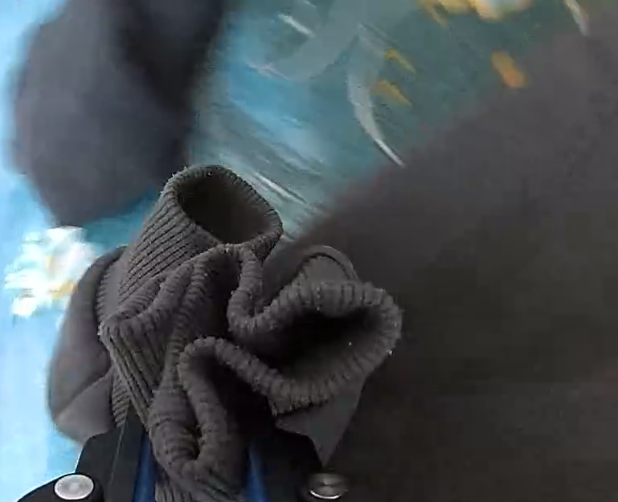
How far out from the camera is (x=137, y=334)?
91 millimetres

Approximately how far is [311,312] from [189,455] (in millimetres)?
35

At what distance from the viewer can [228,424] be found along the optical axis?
8.6 cm

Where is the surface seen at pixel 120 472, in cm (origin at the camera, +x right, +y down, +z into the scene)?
(-3.1, 3.9, 7.5)

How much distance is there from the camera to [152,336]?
9.2 cm

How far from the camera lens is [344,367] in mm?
92

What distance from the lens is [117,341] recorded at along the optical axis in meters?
0.09

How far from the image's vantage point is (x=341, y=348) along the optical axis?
0.307 feet

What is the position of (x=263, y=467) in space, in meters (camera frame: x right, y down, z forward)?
(-0.007, 0.038, 0.081)

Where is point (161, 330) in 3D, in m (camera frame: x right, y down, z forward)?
(-0.029, 0.016, 0.092)

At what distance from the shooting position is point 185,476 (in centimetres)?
8.1

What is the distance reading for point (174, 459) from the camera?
8.1 centimetres

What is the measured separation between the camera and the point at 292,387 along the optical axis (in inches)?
3.48
